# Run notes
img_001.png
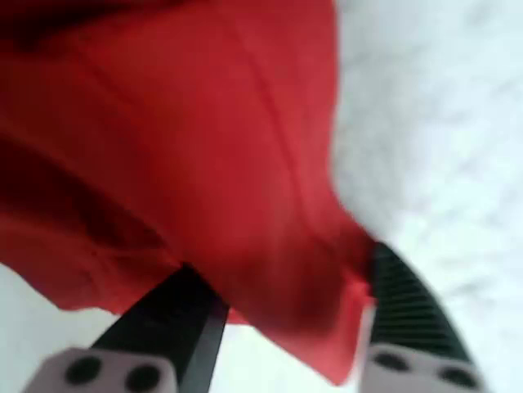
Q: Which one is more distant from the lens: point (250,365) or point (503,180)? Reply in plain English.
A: Looking at point (250,365) and point (503,180), the one further back is point (250,365).
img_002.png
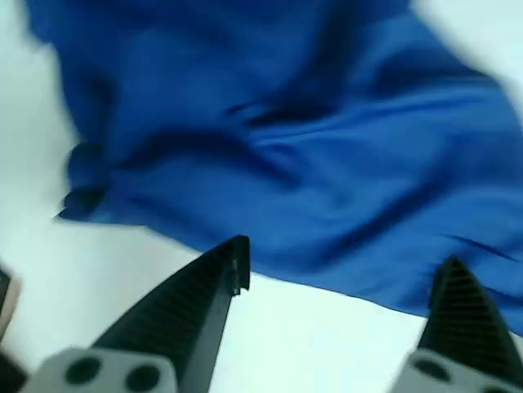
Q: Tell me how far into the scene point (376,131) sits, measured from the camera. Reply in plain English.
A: The photo places point (376,131) at a depth of 20.7cm.
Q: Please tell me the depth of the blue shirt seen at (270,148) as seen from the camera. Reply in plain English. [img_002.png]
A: Seen from the camera, the blue shirt seen at (270,148) lies at a depth of 20.8cm.
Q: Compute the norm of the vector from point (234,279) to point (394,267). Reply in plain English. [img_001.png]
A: The direct distance between point (234,279) and point (394,267) works out to 4.9cm.
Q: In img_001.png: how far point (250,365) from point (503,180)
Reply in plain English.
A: The estimated distance from point (503,180) to point (250,365) is 11.1cm.
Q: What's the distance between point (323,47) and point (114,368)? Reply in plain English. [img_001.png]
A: In the real scene, point (323,47) and point (114,368) are separated by 9.2cm, point to point.
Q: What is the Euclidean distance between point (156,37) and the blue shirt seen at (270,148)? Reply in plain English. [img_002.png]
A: Point (156,37) and the blue shirt seen at (270,148) sit about 8.1cm from each other.
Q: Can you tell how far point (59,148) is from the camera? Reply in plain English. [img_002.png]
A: The scene depth at point (59,148) is 20.8cm.
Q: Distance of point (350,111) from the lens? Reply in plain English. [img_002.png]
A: The scene depth at point (350,111) is 19.9cm.
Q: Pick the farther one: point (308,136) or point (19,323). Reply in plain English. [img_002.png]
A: Seen from the camera, of point (308,136) and point (19,323) the further one is point (19,323).
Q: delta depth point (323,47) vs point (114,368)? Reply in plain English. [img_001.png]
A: How much farther point (323,47) is than point (114,368) from the camera: 3.1cm.
